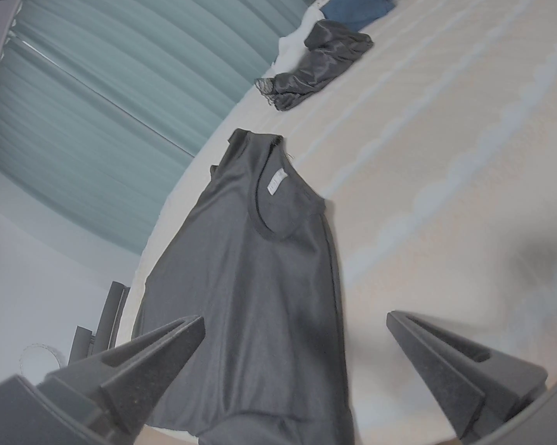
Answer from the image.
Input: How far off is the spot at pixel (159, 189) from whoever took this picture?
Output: 1765 mm
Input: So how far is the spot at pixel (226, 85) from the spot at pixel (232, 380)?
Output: 1667 mm
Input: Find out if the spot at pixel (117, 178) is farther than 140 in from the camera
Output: No
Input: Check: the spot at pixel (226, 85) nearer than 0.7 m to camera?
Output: No
